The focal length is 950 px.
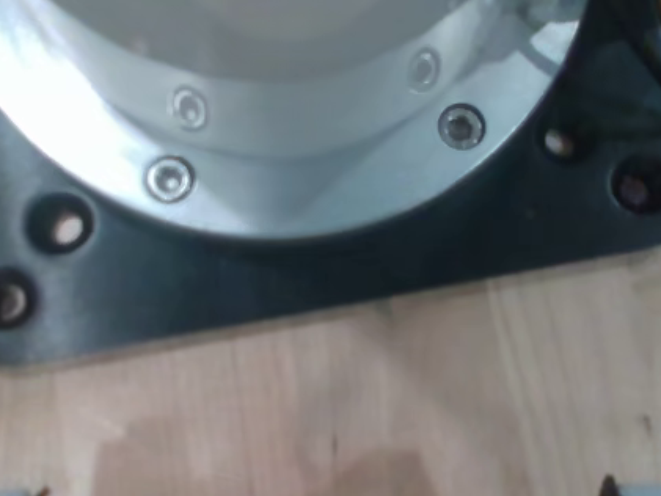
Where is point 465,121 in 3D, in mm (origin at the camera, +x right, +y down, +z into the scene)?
(25, -23, 177)

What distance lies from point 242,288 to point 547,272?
2.37 inches

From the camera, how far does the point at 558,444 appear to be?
0.603 ft

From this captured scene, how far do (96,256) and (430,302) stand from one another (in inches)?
2.56

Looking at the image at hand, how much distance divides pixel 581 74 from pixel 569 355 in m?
0.056

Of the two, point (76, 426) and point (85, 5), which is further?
point (76, 426)

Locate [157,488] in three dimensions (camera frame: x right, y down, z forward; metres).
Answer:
(-0.032, 0.045, 0.180)

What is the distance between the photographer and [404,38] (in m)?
0.143

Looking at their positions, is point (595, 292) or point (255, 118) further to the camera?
point (595, 292)

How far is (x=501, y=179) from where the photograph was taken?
18.8 centimetres

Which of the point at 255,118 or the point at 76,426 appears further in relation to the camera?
the point at 76,426

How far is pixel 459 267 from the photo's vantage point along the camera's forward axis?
18.5cm

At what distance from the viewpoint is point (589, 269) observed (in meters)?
0.190

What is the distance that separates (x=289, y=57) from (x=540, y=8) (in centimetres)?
6.3

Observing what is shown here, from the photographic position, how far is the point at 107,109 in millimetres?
176

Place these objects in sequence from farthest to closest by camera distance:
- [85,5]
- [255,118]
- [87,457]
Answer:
1. [87,457]
2. [255,118]
3. [85,5]

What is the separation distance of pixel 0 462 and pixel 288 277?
2.50 inches

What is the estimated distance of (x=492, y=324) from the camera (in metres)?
0.187

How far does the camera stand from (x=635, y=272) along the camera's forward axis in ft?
0.622

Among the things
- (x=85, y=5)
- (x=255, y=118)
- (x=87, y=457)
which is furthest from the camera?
(x=87, y=457)

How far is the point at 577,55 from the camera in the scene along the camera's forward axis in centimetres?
19.3

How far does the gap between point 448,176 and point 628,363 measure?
0.052 m

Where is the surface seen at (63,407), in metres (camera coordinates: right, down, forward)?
(-0.050, 0.030, 0.182)
